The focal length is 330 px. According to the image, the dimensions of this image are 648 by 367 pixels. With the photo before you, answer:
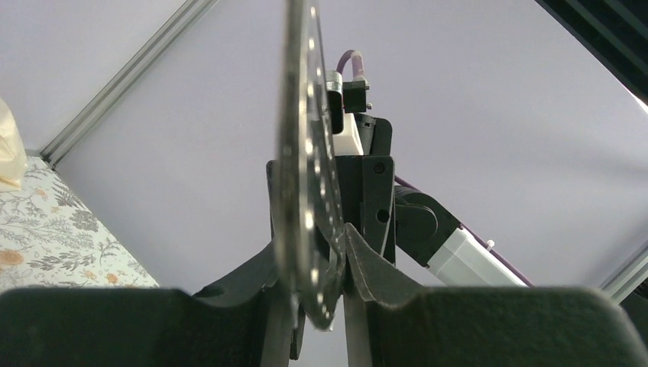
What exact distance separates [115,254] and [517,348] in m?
0.724

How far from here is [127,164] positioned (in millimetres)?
721

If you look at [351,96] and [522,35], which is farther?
[522,35]

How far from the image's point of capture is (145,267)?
687mm

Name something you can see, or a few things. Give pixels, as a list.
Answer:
- sheet (306, 154)

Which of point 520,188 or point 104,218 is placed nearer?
point 520,188

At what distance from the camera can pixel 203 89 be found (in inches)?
28.32

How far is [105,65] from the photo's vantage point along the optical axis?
26.10 inches

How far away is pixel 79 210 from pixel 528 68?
0.925 m

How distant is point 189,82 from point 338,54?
1.092 feet

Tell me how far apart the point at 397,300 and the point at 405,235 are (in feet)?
0.807

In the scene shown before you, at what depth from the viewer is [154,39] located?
2.280 feet

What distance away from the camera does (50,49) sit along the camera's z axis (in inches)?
22.69

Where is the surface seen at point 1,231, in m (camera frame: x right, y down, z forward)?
(-0.461, 0.063, 0.463)

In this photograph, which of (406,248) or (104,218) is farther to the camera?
(104,218)

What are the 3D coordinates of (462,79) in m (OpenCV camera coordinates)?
(0.278, -0.219, 0.662)

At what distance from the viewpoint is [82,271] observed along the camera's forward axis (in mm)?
520

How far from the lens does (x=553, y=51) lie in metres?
0.646
